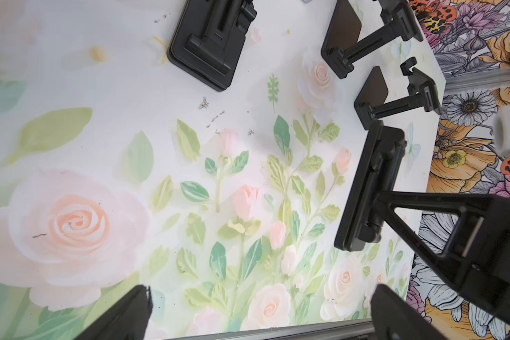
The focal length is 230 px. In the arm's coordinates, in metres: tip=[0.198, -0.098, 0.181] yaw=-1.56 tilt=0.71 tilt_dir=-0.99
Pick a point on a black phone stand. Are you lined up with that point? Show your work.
Black phone stand: at (218, 14)
Spot straight below the gripper: (160, 203)
Offset right in the image ≈ 0.060 m
Offset up in the image ≈ 0.181 m
Image right, in the arm's axes = (cos(yaw), sin(yaw)) = (cos(-1.56), sin(-1.56)) = (0.011, -1.000)
Image up, in the arm's axes = (-sin(yaw), cos(yaw)) = (1.000, 0.011)
Move = offset right × image right + offset up × image up = 0.060 × (0.011, -1.000) + 0.181 × (1.000, 0.011) = (0.182, -0.058) m
Goal = tip + move = (0.198, -0.098) + (0.182, -0.058) = (0.380, -0.156) m
Distance to move = √(0.182² + (-0.058)²) = 0.191 m
Lined up (within 0.02 m)? 0.191 ≥ 0.02, so no
